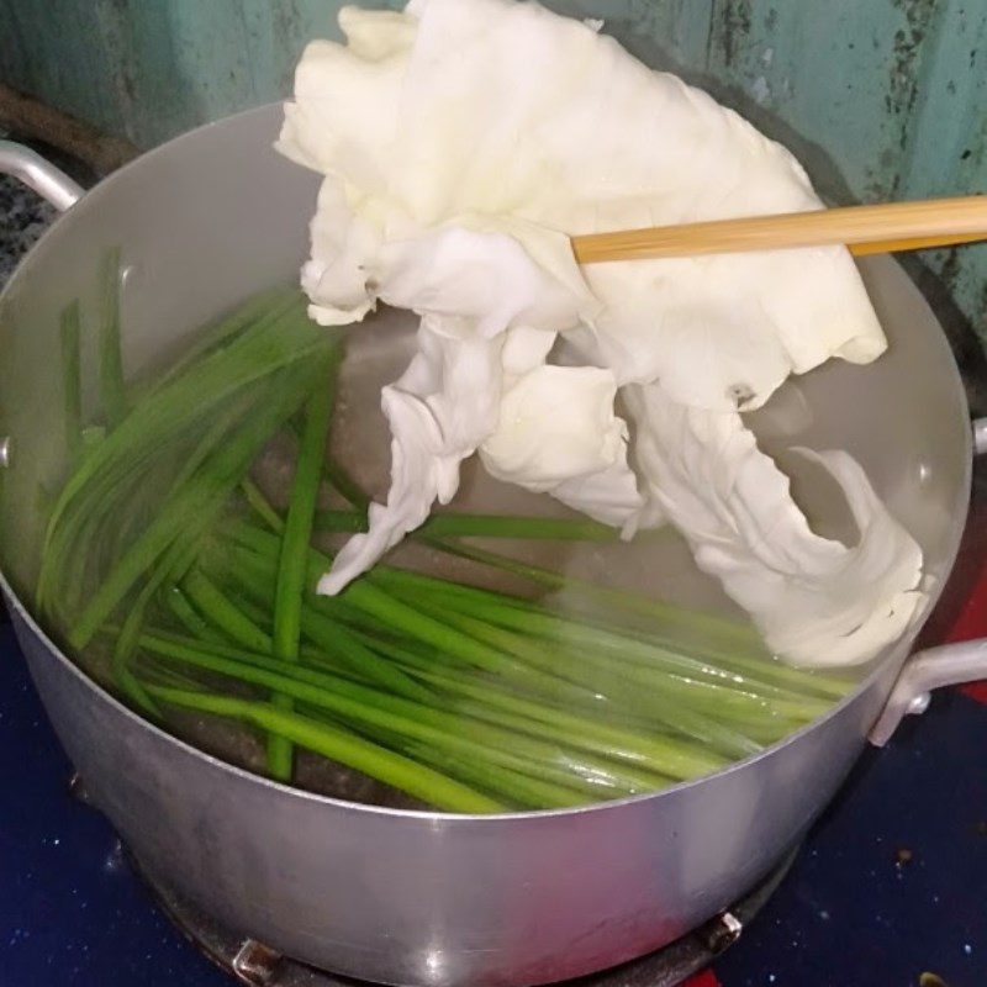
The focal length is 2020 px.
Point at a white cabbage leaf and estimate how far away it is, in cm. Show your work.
Location: (777, 534)
Endpoints: (624, 399), (898, 635)
Span in pixels = √((898 − 624)² + (635 − 399)²) = 362 px
Real span ≈ 9.7 cm
Distance = focal length × real span ÷ span in pixels = 2020 × 9.7 ÷ 362 = 54.1 cm
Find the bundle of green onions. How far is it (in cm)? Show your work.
Location: (395, 627)
Endpoints: (68, 473), (728, 763)
Span in pixels = √((728 − 68)² + (763 − 473)²) = 721 px
Real span ≈ 20.1 cm
Distance = focal length × real span ÷ span in pixels = 2020 × 20.1 ÷ 721 = 56.3 cm
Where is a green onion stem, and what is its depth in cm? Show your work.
Location: (297, 558)
Endpoints: (272, 772), (327, 365)
Span in pixels = √((327 − 272)² + (772 − 365)²) = 411 px
Real span ≈ 11.8 cm
Distance = focal length × real span ÷ span in pixels = 2020 × 11.8 ÷ 411 = 58.0 cm
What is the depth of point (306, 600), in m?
0.575
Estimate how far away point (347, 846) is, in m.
0.447
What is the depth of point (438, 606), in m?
0.569
